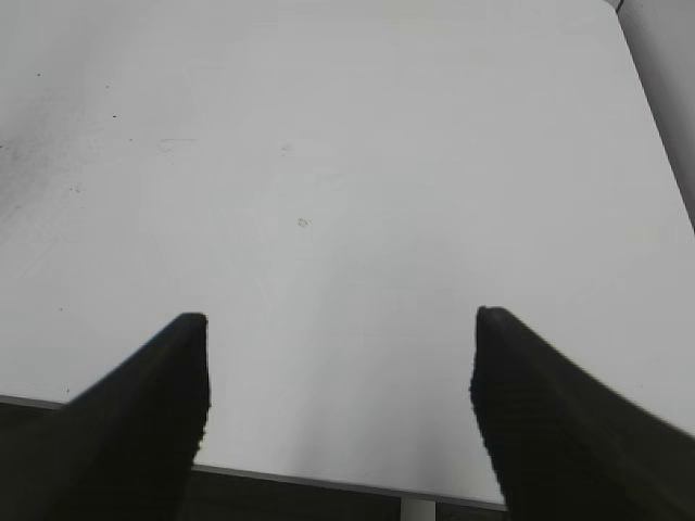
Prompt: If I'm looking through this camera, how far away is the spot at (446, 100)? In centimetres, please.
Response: 53.0

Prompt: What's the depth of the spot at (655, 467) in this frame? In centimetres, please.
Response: 6.5

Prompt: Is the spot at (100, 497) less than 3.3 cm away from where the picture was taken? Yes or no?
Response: no

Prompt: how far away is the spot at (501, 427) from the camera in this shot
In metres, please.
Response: 0.105

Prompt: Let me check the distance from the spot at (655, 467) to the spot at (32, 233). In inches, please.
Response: 17.1

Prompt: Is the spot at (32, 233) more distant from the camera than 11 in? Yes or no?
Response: yes

